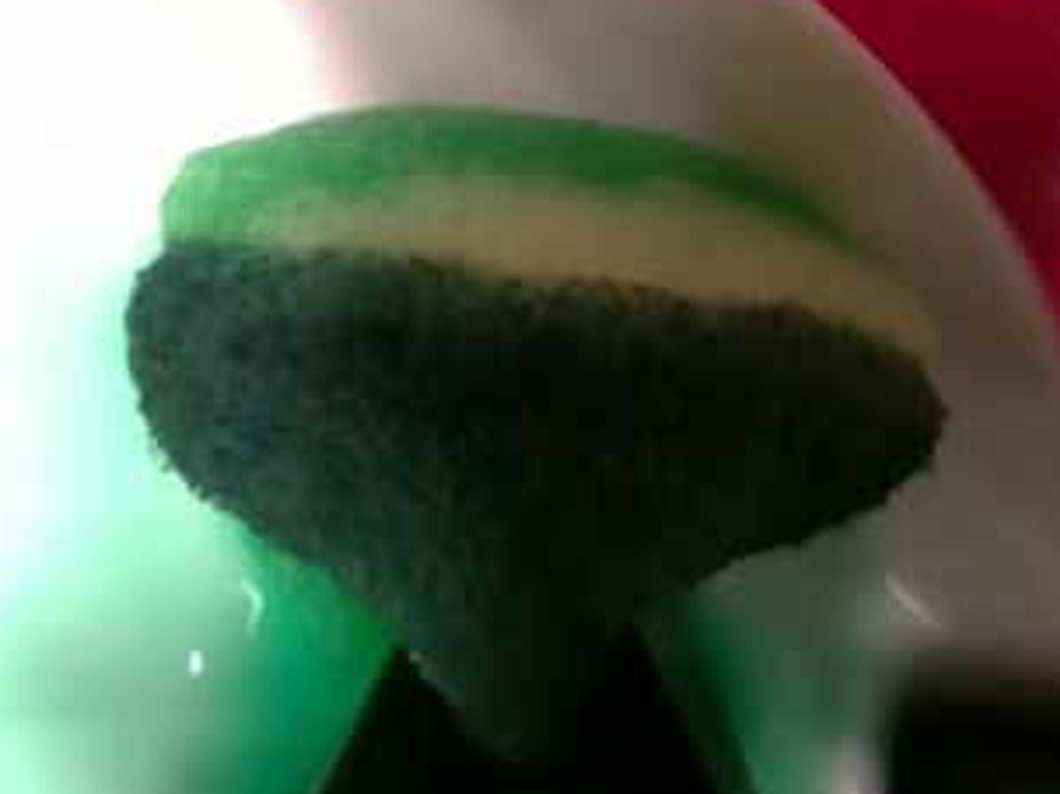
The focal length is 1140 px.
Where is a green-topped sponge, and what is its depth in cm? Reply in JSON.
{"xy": [533, 372], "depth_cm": 7.9}
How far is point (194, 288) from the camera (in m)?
0.08
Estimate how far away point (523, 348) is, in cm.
7.9
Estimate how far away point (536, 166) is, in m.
0.09
